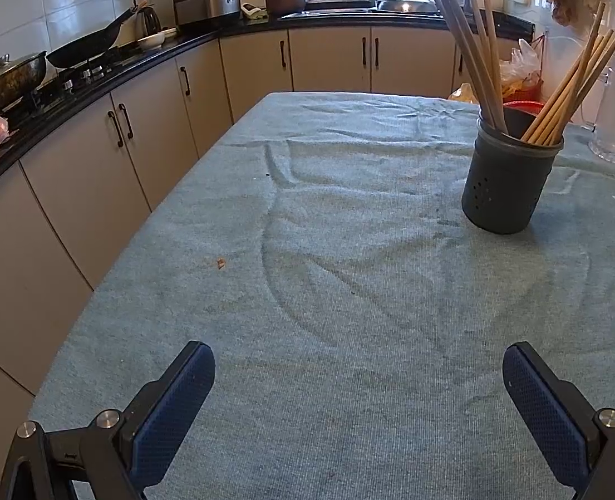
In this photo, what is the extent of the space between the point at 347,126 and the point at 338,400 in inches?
15.20

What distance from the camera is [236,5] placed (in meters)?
1.354

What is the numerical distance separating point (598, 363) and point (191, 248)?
0.356m

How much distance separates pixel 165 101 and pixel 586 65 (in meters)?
1.291

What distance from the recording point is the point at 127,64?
1.000m

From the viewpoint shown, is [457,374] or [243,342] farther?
[243,342]

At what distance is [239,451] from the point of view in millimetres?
174

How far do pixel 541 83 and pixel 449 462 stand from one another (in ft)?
4.461

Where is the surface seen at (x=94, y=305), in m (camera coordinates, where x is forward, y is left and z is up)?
(0.265, 0.196, -0.050)

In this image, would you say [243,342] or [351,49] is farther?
[351,49]

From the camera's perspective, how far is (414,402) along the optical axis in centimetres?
18.6

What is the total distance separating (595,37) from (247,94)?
1.586 metres

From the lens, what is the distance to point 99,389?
0.677 ft

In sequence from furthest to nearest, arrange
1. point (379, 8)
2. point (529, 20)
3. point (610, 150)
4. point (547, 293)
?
point (379, 8)
point (529, 20)
point (610, 150)
point (547, 293)

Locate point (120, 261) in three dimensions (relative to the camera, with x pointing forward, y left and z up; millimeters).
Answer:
(303, 186, -12)

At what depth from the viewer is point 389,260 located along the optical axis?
0.901ft

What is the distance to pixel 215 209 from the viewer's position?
349 mm

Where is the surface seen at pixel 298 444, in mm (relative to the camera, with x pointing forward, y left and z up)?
(176, 9, -112)

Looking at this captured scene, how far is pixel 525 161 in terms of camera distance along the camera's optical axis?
0.739ft

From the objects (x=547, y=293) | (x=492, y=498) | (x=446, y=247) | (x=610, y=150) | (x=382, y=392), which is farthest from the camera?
(x=610, y=150)

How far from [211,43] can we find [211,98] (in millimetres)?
269

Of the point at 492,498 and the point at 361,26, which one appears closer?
the point at 492,498

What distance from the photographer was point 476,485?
140 mm
